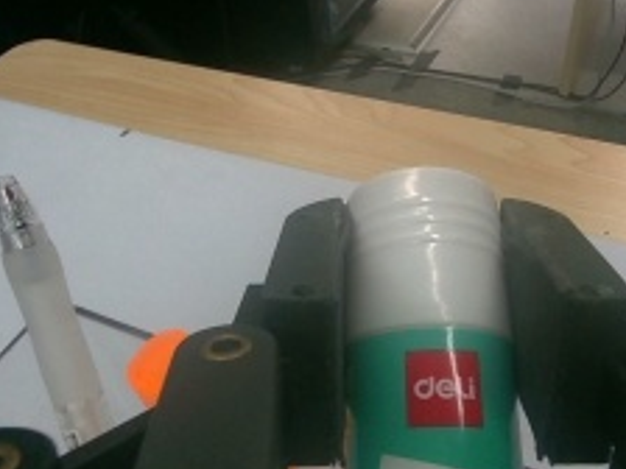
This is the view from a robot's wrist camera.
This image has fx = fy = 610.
Operator: Does the translucent pen at x=46, y=311 fall at a range of less than 6 centimeters from the camera? (yes/no)
Robot: no
Operator: Checking: how far is point x=102, y=459 from my camera right now? A rough figure will do. Reply in plain English.
Robot: The z-distance from the camera to point x=102, y=459 is 7 centimeters.
Operator: Next: depth of point x=462, y=62 minus depth of point x=48, y=202. A rough figure will do. Reply in plain English.
Robot: The difference in camera distance, point x=462, y=62 minus point x=48, y=202, is 129 centimeters.
Operator: Does point x=68, y=261 or point x=60, y=333 sit farther from the camera? Reply in plain English.
Robot: Checking point x=68, y=261 against point x=60, y=333, the farther from the camera turns out to be point x=68, y=261.
Operator: Between point x=124, y=238 and point x=437, y=367, what's closest to the camera? Reply in plain English.
Robot: Comparing point x=124, y=238 and point x=437, y=367, the smaller distance from the camera belongs to point x=437, y=367.
